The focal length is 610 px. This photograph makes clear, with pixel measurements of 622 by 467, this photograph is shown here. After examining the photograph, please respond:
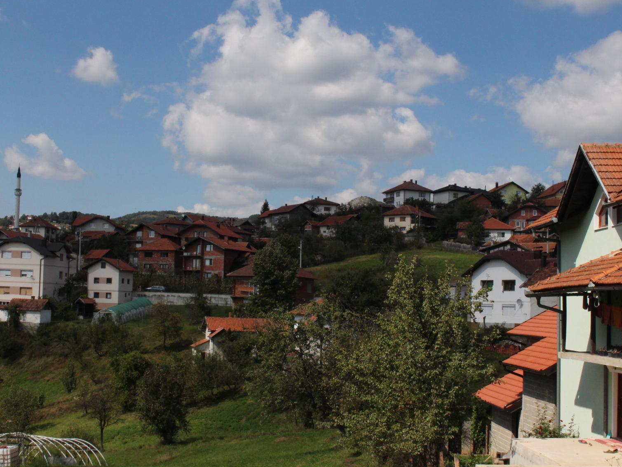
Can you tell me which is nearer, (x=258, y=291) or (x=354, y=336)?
(x=354, y=336)

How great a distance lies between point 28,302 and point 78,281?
44.8ft

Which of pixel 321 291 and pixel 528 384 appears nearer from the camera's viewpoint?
pixel 528 384

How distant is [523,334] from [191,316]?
4481cm

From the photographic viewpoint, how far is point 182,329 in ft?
187

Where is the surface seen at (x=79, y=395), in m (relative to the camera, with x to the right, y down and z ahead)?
(-16.21, 11.37, 43.35)

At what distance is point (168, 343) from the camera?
178 feet

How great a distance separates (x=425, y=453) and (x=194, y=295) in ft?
173

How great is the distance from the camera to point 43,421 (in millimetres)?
41843

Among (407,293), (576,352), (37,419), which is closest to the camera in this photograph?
(576,352)

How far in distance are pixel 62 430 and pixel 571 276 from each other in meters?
34.9

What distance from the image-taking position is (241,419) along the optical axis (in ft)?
126

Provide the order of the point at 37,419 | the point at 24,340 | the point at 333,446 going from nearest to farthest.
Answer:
the point at 333,446, the point at 37,419, the point at 24,340

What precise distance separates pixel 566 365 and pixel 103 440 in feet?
93.6

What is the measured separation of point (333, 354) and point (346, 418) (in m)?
11.4

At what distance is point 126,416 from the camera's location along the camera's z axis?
41.9m

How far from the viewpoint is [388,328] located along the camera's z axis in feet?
57.6

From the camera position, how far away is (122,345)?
172 ft

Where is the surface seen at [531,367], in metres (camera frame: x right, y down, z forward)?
(6.88, 4.17, 18.82)

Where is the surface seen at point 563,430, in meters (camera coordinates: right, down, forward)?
(7.04, 5.48, 16.83)

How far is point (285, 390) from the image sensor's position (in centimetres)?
3172

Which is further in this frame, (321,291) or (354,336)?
(321,291)

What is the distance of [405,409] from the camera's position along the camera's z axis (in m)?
16.6
